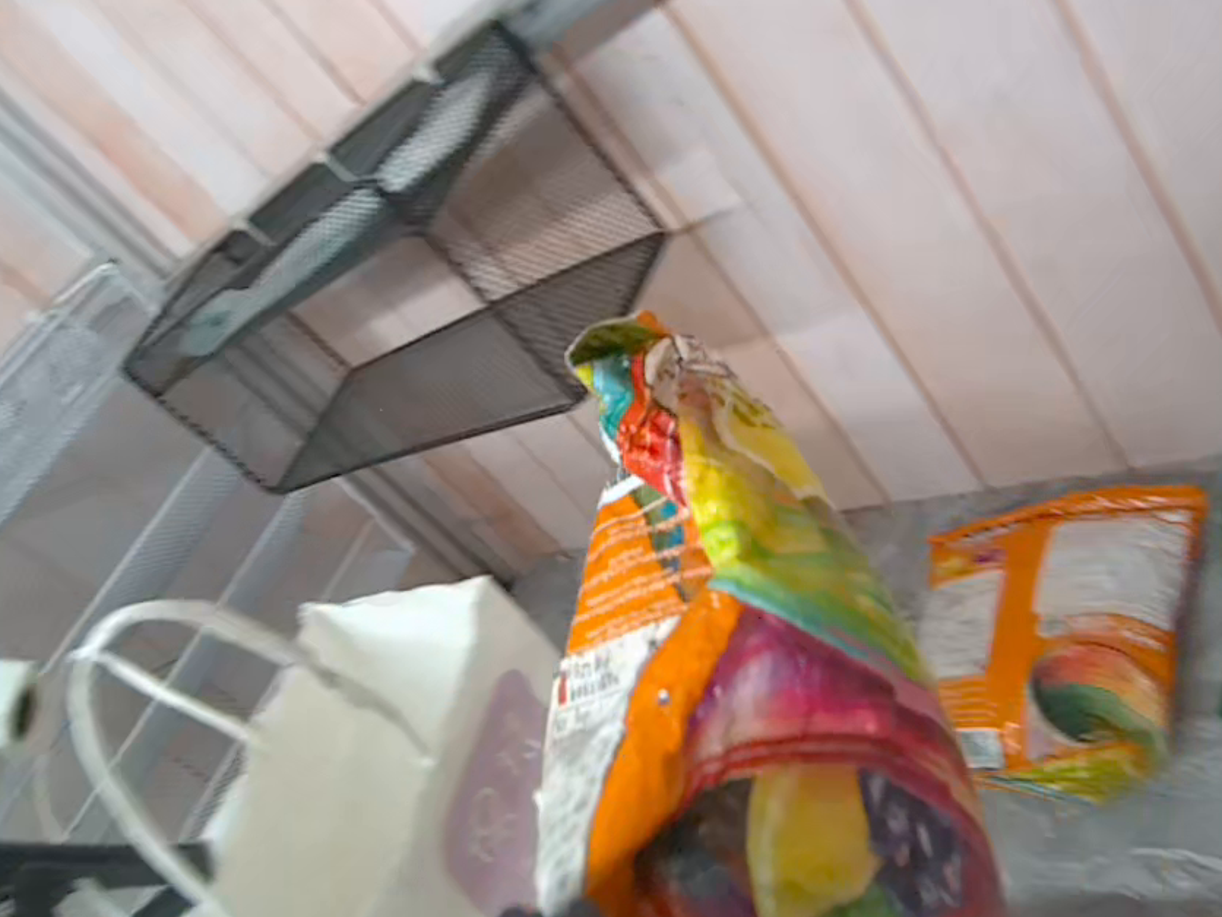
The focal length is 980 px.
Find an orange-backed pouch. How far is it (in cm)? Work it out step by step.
Pixel: (1054, 601)
Edges: (1030, 786), (1072, 494)
Size in the image = sqrt((1072 - 1030)^2 + (786 - 494)^2) = 295 px
Actual size: about 14.3 cm
Distance = focal length * actual size / size in the image = 980 * 14.3 / 295 = 47.5 cm
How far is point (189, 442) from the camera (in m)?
0.775
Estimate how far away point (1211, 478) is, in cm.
49.2
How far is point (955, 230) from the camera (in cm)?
48.9
